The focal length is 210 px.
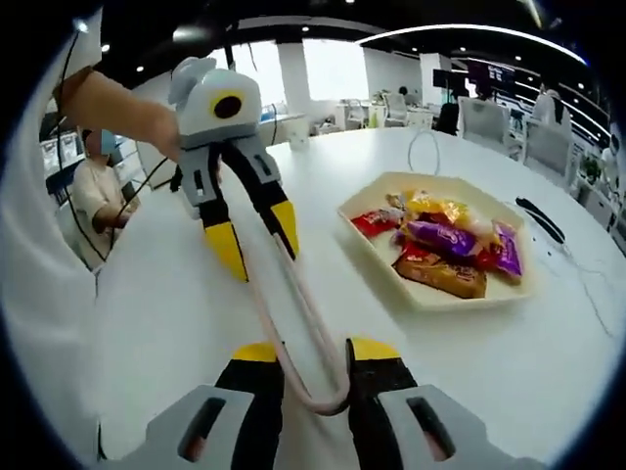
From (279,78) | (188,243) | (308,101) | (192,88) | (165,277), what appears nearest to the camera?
(192,88)

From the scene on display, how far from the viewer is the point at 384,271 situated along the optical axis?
0.16 metres

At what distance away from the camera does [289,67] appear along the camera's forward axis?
3.29 metres

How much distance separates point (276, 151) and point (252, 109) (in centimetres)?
42.5

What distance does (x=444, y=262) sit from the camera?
5.34 inches

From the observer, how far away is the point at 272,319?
0.460ft

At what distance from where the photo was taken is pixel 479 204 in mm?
195

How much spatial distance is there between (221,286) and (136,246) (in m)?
0.23

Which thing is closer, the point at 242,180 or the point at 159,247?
the point at 242,180

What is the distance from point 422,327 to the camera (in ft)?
0.39

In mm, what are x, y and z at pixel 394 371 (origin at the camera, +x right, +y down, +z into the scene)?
(32, 51, 67)

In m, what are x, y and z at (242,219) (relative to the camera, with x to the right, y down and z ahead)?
(-0.094, -0.030, 0.254)

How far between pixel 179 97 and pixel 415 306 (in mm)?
247

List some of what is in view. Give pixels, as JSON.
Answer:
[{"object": "cream tray", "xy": [422, 299]}]

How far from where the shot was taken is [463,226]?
13.6cm

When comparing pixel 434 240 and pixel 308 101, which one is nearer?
pixel 434 240

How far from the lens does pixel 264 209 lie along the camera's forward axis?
0.575ft

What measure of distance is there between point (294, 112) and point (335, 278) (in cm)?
486.0
